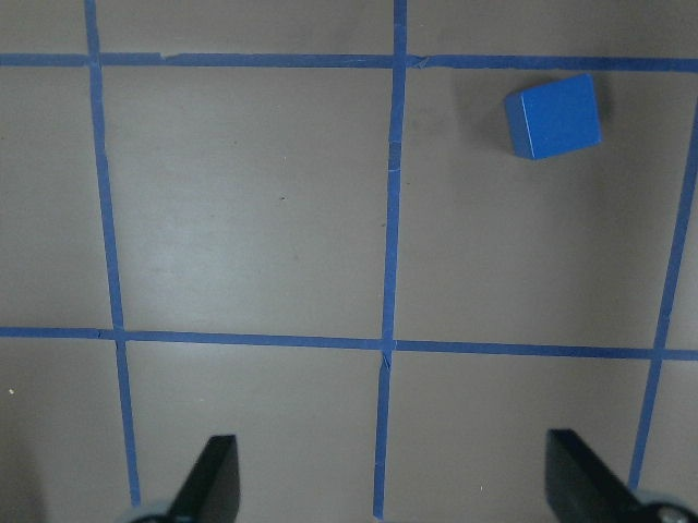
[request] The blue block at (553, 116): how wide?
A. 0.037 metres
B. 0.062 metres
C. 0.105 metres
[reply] B
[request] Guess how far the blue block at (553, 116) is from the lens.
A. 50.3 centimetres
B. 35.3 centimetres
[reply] B
